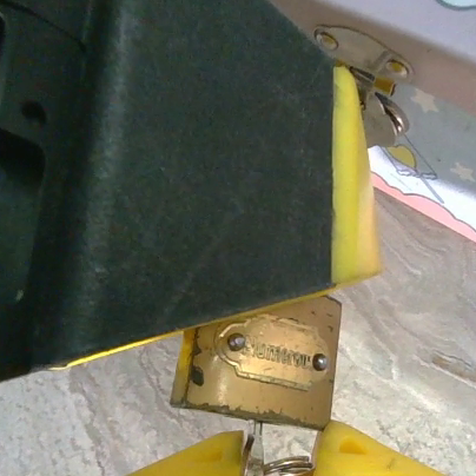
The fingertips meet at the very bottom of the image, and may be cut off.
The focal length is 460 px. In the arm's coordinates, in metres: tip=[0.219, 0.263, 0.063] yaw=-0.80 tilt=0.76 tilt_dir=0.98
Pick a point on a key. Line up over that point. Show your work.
Key: at (252, 449)
Where the gripper would land: (276, 455)
Error right in the image ≈ -0.001 m
Error up in the image ≈ 0.001 m
Image right, in the arm's axes = (cos(yaw), sin(yaw)) = (cos(-0.80), sin(-0.80)) = (0.697, -0.717)
Image up, in the arm's axes = (-sin(yaw), cos(yaw)) = (0.717, 0.697)
Move = error right × image right + error up × image up = -0.001 × (0.697, -0.717) + 0.001 × (0.717, 0.697) = (0.000, 0.001) m
New position = tip + move = (0.219, 0.263) + (0.000, 0.001) = (0.219, 0.264) m
Distance to move = √(0.000² + 0.001²) = 0.001 m
Lined up to begin with (within 0.02 m)? 0.001 < 0.02, so yes
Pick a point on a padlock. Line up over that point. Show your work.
Padlock: at (259, 372)
Where the gripper would land: (276, 455)
Error right in the image ≈ 0.001 m
Error up in the image ≈ 0.014 m
Image right, in the arm's axes = (cos(yaw), sin(yaw)) = (cos(-0.80), sin(-0.80)) = (0.697, -0.717)
Image up, in the arm's axes = (-sin(yaw), cos(yaw)) = (0.717, 0.697)
Move = error right × image right + error up × image up = 0.001 × (0.697, -0.717) + 0.014 × (0.717, 0.697) = (0.011, 0.009) m
New position = tip + move = (0.219, 0.263) + (0.011, 0.009) = (0.230, 0.272) m
Distance to move = √(0.011² + 0.009²) = 0.014 m
Lined up to begin with (within 0.02 m)? 0.014 < 0.02, so yes
